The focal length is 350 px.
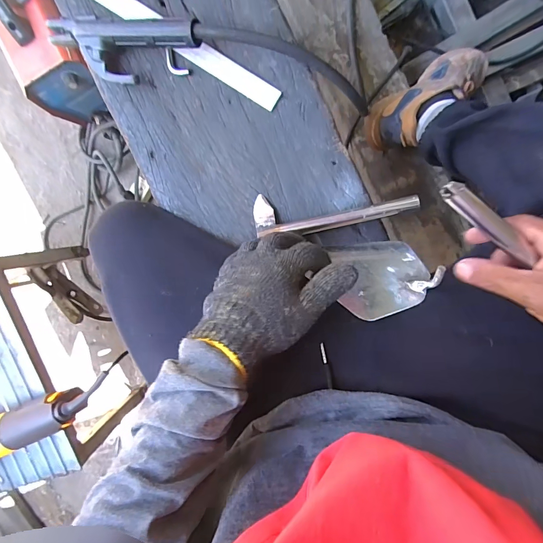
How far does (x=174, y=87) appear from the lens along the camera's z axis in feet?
1.46

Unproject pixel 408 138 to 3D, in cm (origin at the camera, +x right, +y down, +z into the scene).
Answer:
(23.5, -22.7, 60.4)

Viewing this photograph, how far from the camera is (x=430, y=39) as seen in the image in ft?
3.23

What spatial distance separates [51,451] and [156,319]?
347 millimetres

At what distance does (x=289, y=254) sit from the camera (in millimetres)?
357

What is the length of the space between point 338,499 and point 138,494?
0.15 m

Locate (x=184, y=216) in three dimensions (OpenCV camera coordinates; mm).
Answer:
(-114, -72, 465)

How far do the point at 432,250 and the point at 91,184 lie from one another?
83.0cm

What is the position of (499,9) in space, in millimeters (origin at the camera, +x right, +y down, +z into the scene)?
(523, -600, 809)

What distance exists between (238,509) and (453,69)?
73.6 cm

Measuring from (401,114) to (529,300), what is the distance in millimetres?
442

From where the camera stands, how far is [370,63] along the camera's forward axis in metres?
0.69

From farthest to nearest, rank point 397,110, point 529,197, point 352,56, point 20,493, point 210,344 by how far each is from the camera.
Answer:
1. point 20,493
2. point 352,56
3. point 397,110
4. point 529,197
5. point 210,344

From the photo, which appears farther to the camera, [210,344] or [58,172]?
[58,172]

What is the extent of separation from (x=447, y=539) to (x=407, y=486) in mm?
29

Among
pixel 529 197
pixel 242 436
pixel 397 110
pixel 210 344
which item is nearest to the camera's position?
pixel 210 344

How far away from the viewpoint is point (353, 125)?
0.71 metres

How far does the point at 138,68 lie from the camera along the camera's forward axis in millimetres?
451

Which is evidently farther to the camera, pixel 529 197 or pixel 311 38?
pixel 311 38

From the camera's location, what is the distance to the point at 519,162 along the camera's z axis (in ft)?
1.46

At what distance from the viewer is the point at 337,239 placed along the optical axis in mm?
444

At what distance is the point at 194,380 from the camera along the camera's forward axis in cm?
27.9
